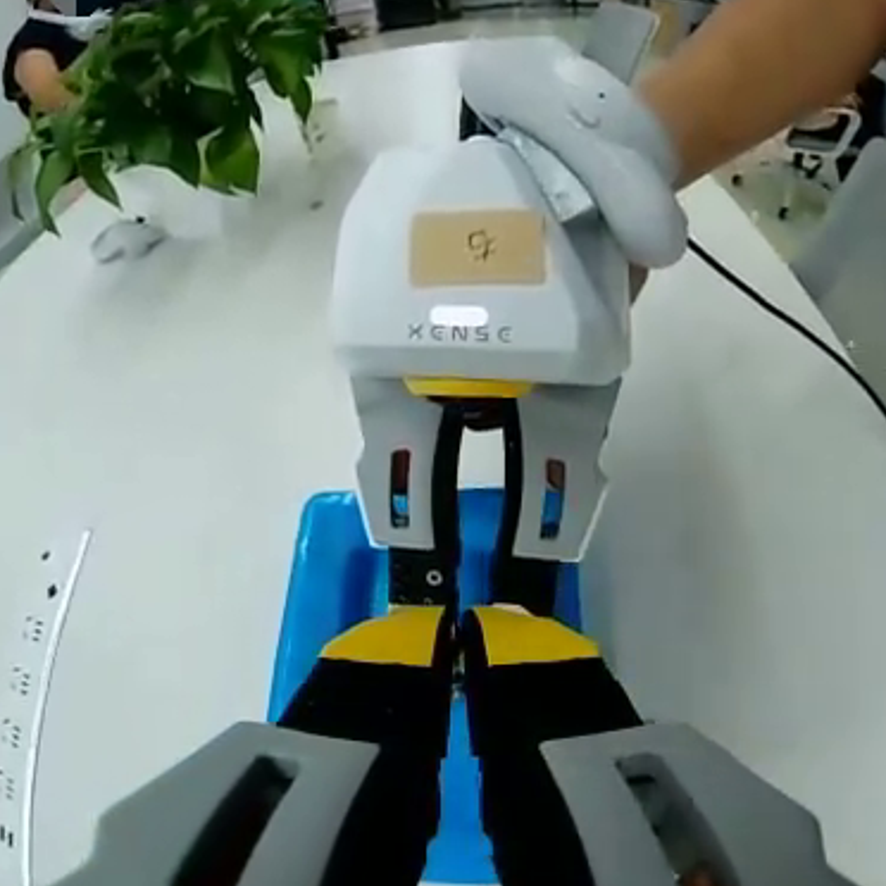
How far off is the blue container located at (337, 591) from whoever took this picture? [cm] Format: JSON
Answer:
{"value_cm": 23.0}
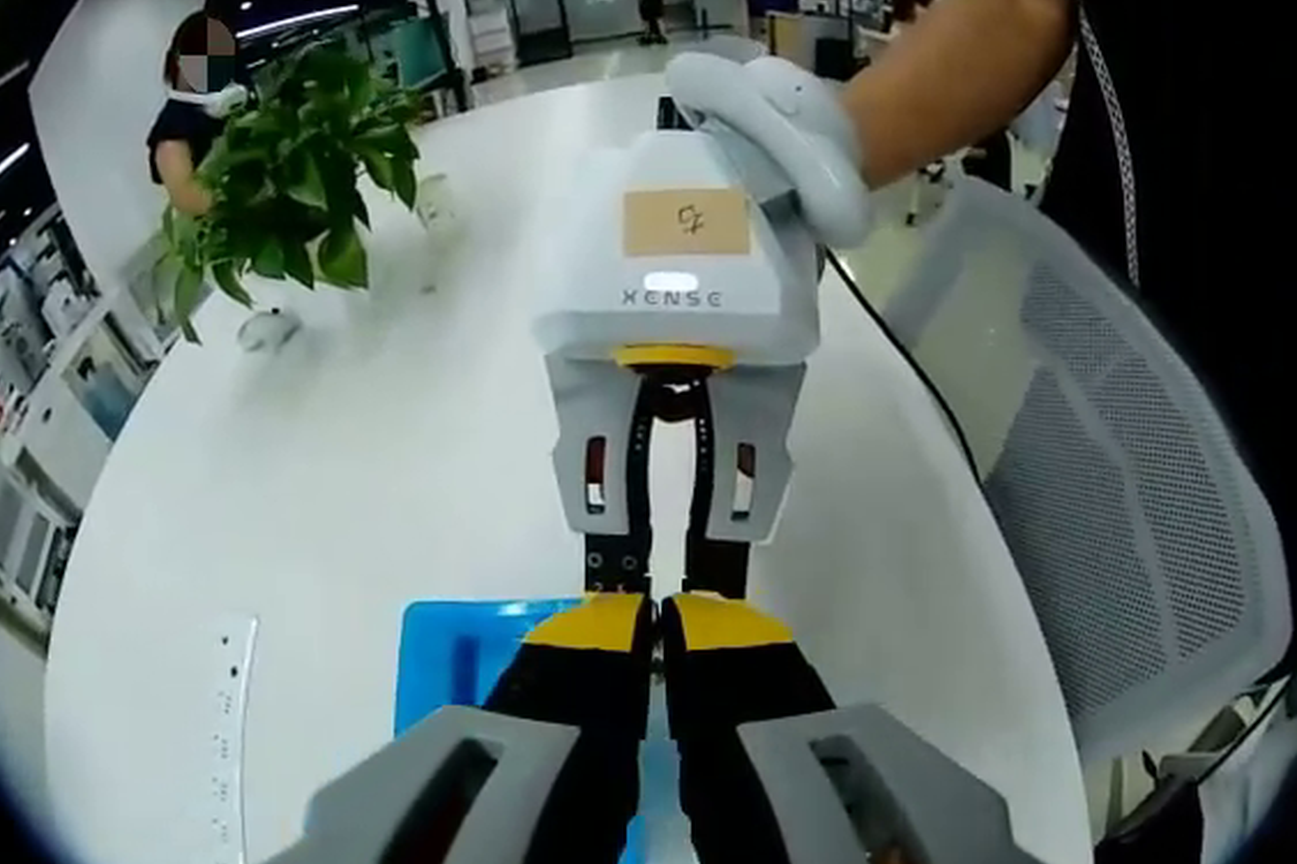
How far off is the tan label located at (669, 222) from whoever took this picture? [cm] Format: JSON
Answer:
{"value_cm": 9.5}
